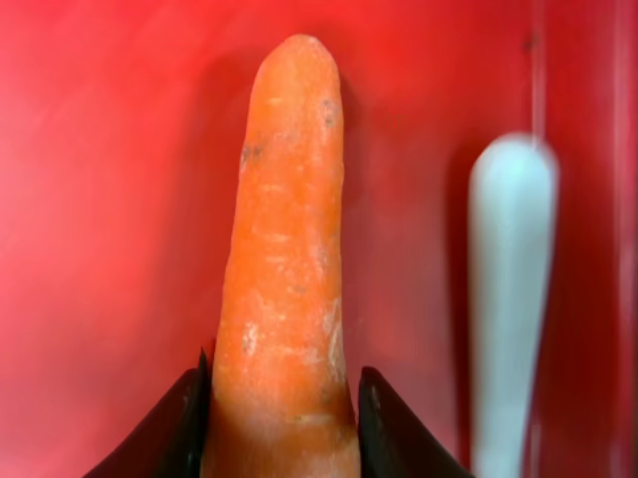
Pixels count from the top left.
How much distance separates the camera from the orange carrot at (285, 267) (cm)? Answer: The orange carrot at (285, 267) sits about 7.8 cm away.
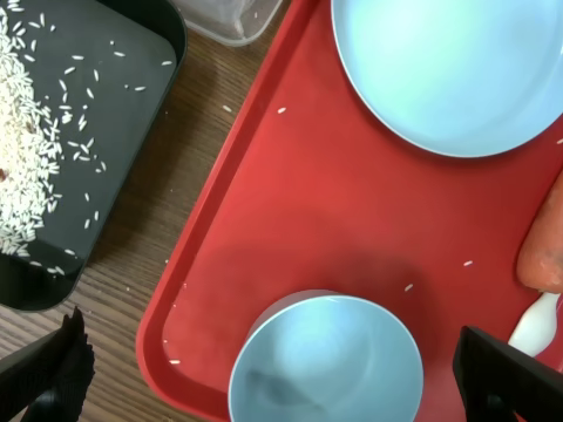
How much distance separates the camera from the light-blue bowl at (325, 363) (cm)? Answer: The light-blue bowl at (325, 363) sits about 27.1 cm away.
